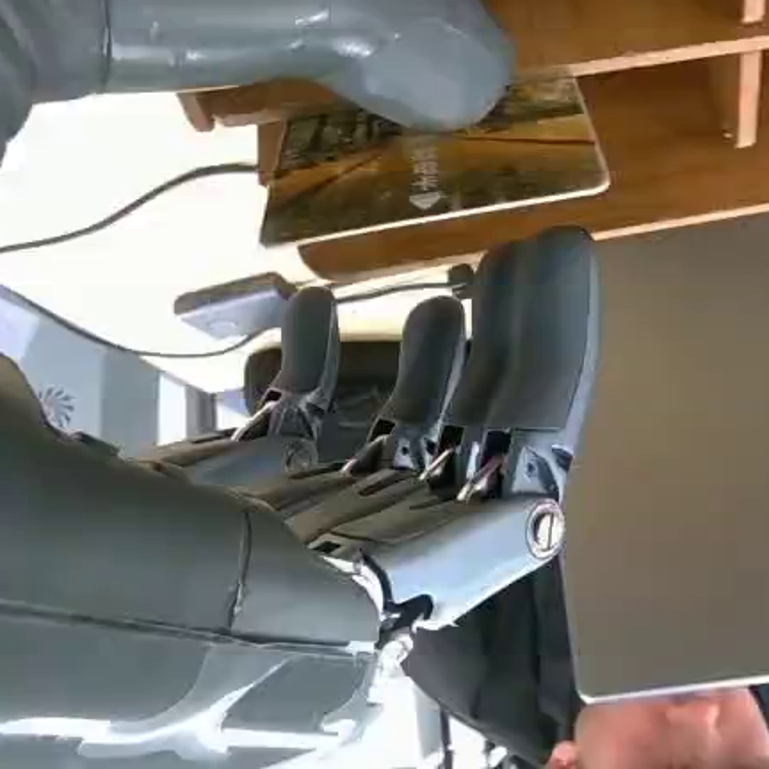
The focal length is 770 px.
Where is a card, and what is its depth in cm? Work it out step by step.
Pixel: (453, 155)
Edges: (268, 180), (594, 132)
Apparent span = sqrt((594 - 268)^2 + (180 - 132)^2) = 330 px
True span: about 5.6 cm
Distance from the camera = focal length * true span / apparent span = 770 * 5.6 / 330 = 13.1 cm
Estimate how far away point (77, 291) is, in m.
0.46
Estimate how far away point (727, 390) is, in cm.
32.0
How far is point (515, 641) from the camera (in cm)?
55.4
